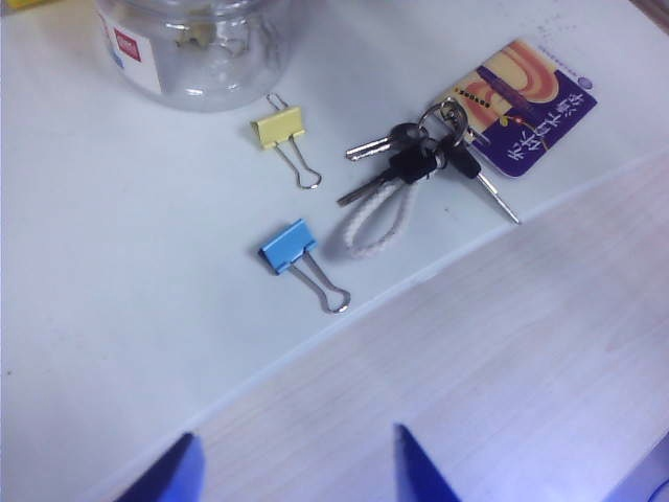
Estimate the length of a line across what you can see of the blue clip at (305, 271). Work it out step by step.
Real size: about 4.5 cm
Endpoints: (279, 232), (332, 312)
Apparent size = sqrt((332 - 279)^2 + (312 - 232)^2) = 96 px
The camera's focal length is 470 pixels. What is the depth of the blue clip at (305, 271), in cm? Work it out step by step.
Distance from the camera = focal length * real size / apparent size = 470 * 4.5 / 96 = 22.0 cm
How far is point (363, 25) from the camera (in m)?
0.310
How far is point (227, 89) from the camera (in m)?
0.262
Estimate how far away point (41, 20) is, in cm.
26.9
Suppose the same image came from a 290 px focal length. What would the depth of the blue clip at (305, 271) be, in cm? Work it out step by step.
Distance from the camera = focal length * real size / apparent size = 290 * 4.5 / 96 = 13.6 cm
